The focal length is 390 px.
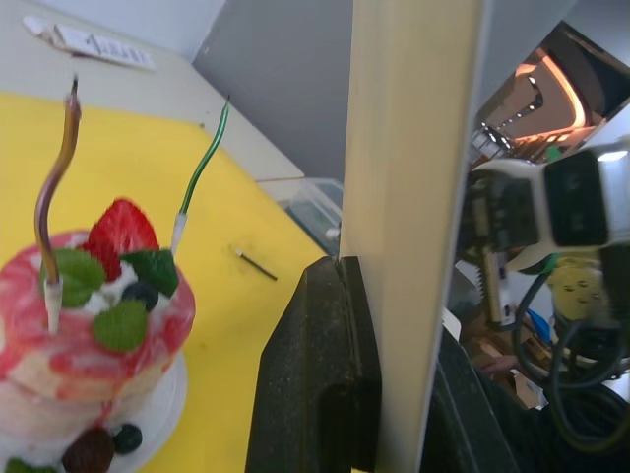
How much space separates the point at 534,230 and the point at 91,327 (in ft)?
0.69

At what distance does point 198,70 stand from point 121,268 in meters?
0.83

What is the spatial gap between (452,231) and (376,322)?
21mm

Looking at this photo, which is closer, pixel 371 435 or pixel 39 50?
pixel 371 435

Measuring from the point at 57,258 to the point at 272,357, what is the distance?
0.413 feet

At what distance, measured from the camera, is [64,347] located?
145mm

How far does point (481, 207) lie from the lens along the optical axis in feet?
0.66

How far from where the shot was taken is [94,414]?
0.550 feet

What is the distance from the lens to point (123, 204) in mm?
189

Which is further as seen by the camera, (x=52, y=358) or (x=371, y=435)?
(x=52, y=358)

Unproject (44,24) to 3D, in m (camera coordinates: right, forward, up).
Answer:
(-0.352, 0.501, 0.276)

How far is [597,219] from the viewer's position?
0.17m

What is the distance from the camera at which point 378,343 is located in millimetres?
60

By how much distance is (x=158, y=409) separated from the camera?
0.21 meters

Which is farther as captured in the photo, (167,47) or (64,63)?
(167,47)

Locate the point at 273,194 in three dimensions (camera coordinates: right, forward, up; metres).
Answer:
(-0.063, 0.572, 0.061)

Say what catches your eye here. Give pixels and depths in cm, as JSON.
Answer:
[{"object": "matchbox", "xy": [413, 198], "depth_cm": 5.4}]

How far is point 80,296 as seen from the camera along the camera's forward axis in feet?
0.50
